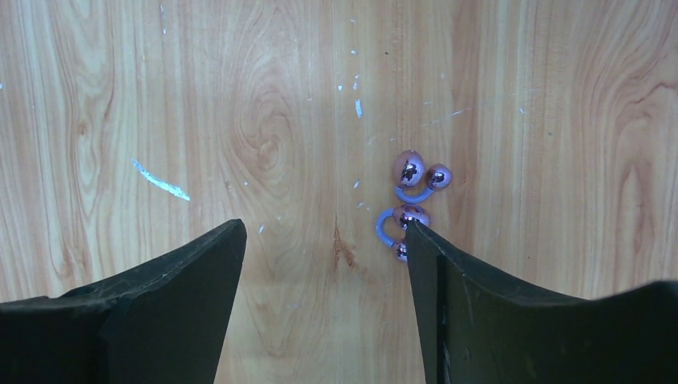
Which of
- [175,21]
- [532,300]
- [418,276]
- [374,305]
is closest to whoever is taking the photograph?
[532,300]

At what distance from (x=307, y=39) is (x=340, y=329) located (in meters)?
0.15

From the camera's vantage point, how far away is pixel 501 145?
6.93 inches

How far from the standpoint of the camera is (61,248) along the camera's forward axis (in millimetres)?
177

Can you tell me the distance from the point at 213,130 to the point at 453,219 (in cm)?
13.2

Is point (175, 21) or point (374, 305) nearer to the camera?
point (175, 21)

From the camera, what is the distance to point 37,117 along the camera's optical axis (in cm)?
16.7

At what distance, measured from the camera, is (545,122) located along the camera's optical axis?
175 millimetres

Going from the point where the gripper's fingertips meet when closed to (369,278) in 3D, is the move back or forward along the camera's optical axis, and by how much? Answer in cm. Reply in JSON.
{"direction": "forward", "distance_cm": 3.5}

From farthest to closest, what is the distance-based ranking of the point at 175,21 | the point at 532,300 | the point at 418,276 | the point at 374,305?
the point at 374,305, the point at 175,21, the point at 418,276, the point at 532,300

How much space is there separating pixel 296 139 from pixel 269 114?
18 mm

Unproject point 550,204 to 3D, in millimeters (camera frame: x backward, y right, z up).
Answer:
(-181, 114, -8)

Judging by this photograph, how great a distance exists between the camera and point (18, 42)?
16.2 centimetres

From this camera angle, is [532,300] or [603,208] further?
[603,208]

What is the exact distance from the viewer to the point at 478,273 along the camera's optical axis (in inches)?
3.38

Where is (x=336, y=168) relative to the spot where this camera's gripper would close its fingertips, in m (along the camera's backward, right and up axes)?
(-0.026, 0.006, 0.029)

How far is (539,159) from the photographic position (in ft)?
0.58

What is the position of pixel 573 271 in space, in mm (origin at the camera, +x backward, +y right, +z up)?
(-187, 131, -45)

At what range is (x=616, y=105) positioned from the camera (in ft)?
0.57

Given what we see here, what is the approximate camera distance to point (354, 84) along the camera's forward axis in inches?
6.68

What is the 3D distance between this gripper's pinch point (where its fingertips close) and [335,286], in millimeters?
49

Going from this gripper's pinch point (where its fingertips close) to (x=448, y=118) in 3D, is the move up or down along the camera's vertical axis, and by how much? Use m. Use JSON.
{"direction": "up", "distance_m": 0.054}

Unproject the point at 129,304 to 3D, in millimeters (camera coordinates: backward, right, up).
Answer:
(-69, -42, -23)

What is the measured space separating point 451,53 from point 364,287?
0.421 ft

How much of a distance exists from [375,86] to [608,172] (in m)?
0.13

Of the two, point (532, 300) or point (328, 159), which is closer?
point (532, 300)

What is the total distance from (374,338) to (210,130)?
0.14m
